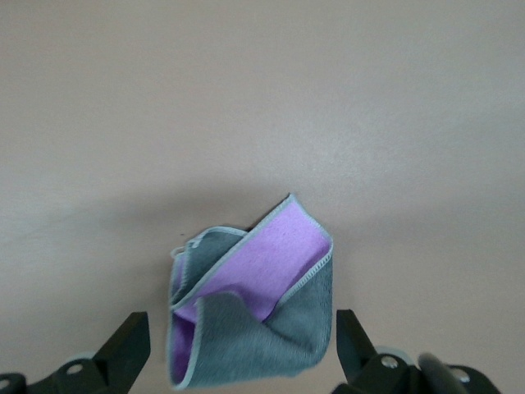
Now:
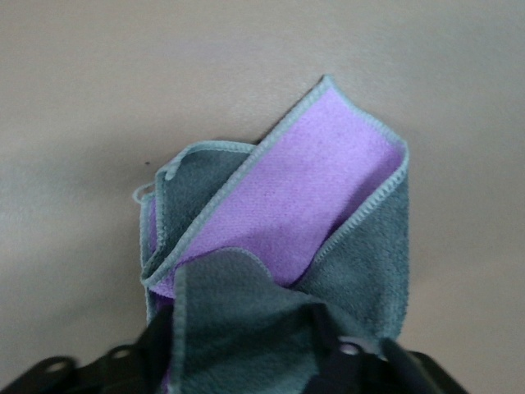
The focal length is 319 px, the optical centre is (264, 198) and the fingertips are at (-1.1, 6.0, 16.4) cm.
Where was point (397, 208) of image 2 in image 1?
[325, 276]
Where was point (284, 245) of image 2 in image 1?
[258, 293]
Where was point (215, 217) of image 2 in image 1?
[218, 272]
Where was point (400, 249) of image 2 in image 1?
[326, 300]
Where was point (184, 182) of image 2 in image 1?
[202, 249]
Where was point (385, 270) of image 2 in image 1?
[318, 313]
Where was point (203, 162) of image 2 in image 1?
[214, 238]
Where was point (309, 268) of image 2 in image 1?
[273, 310]
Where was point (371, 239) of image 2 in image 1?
[310, 293]
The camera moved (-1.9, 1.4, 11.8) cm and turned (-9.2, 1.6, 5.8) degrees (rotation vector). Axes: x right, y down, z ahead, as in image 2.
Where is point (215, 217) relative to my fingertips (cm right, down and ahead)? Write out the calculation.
In image 1: (218, 272)
Lens distortion: small
Corrected for the turn = (218, 272) rotated by (9.2, -1.6, -5.8) degrees = (215, 224)
Parallax in y = 224 - 217 = 7 px, too small to triangulate
Estimated depth ~ 15.4 cm
Right of the camera = (x - centre x) * depth / focal length = (215 - 264) * 15.4 / 319 = -2.4 cm
Down from the camera = (y - centre y) * depth / focal length = (217 - 198) * 15.4 / 319 = 0.9 cm
Offset = (right, down, depth) - fingertips = (-2.4, 0.9, 15.4) - (-1.1, 6.0, 16.4) = (-1.3, -5.1, -1.0) cm
Between the fingers? no
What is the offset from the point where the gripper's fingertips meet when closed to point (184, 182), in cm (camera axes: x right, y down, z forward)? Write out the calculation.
In image 1: (202, 249)
Lens distortion: small, but the parallax is too slight for a reliable depth
Estimated depth ~ 15.7 cm
Right of the camera = (x - centre x) * depth / focal length = (184 - 264) * 15.7 / 319 = -3.9 cm
Down from the camera = (y - centre y) * depth / focal length = (182 - 198) * 15.7 / 319 = -0.8 cm
Offset = (right, down, depth) - fingertips = (-3.9, -0.8, 15.7) - (-1.1, 6.0, 16.4) = (-2.8, -6.8, -0.7) cm
Between the fingers? no
